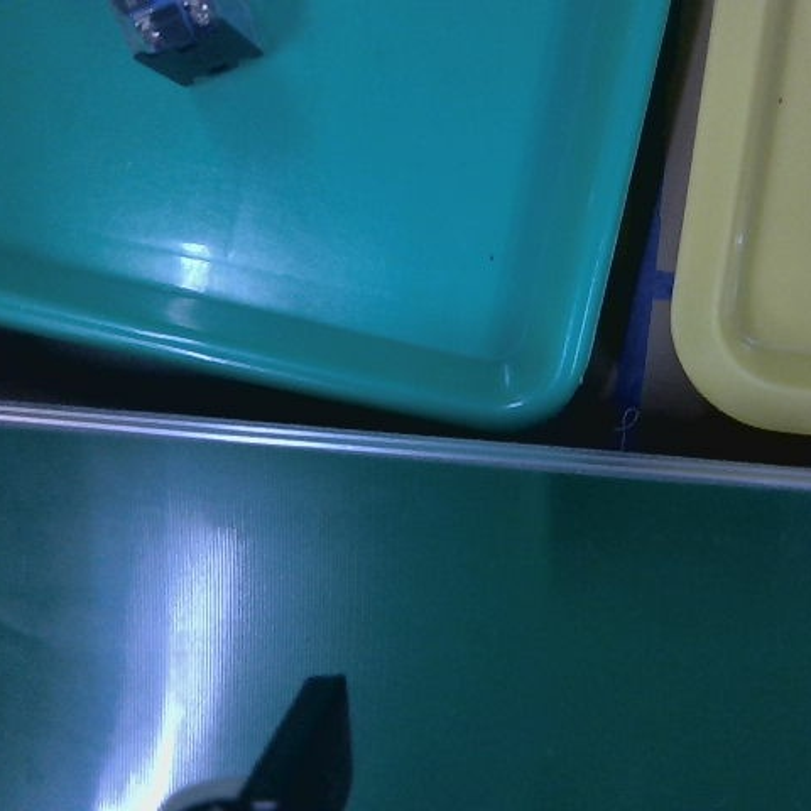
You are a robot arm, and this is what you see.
1. What's the left-right, up-down, front-back correction to get the jaws on the teal tray at column 372, row 215 (cm)?
left by 6.3; up by 10.9; forward by 11.6
